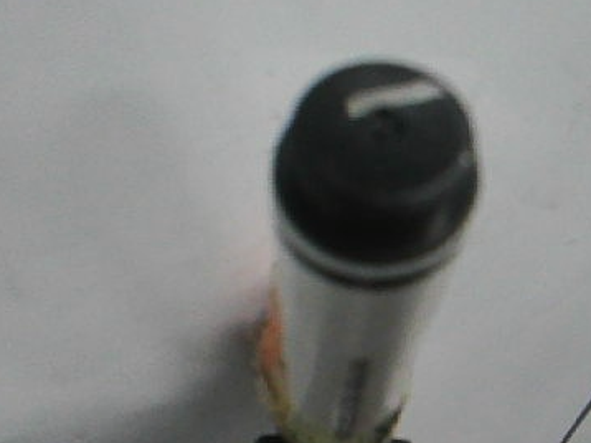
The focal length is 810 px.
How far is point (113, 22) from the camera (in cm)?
8.6
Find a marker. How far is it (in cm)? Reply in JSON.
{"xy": [373, 166], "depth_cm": 8.8}
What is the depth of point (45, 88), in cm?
8.8
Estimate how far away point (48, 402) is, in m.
0.124
